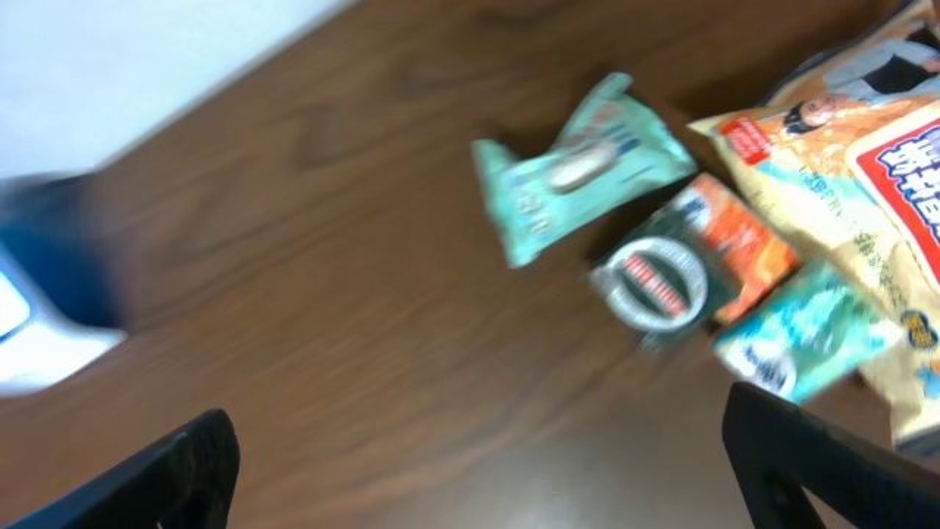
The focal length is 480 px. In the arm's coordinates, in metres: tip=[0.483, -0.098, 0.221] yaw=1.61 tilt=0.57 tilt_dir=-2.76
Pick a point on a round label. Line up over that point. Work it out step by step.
Round label: pixel (657, 294)
Spot straight below the gripper: (539, 350)
Gap right in the picture: about 0.071 m
Gap up in the picture: about 0.036 m
Picture right, in the arm's axes = (cos(yaw), sin(yaw)) = (cos(1.61), sin(1.61)) = (-0.039, 0.999)
Picture up, in the arm's axes = (-sin(yaw), cos(yaw)) = (-0.999, -0.039)
Move = gap right * picture right + gap up * picture up = 0.071 * (-0.039, 0.999) + 0.036 * (-0.999, -0.039) = (-0.039, 0.070) m
Target = tip + move = (0.483, -0.098) + (-0.039, 0.070) = (0.444, -0.028) m
Length of the move = sqrt((-0.039)^2 + 0.070^2) = 0.080 m
Already lined up (within 0.02 m)? 0.080 >= 0.02, so no
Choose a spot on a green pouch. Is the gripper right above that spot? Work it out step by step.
Green pouch: pixel (614, 156)
Spot straight below the gripper: (539, 350)
Gap right in the picture: about 0.048 m
Gap up in the picture: about 0.118 m
Picture right, in the arm's axes = (cos(yaw), sin(yaw)) = (cos(1.61), sin(1.61)) = (-0.039, 0.999)
Picture up, in the arm's axes = (-sin(yaw), cos(yaw)) = (-0.999, -0.039)
Move = gap right * picture right + gap up * picture up = 0.048 * (-0.039, 0.999) + 0.118 * (-0.999, -0.039) = (-0.120, 0.043) m
Target = tip + move = (0.483, -0.098) + (-0.120, 0.043) = (0.363, -0.055) m
Length of the move = sqrt((-0.120)^2 + 0.043^2) = 0.127 m
Lined up (within 0.02 m)? 0.127 >= 0.02, so no
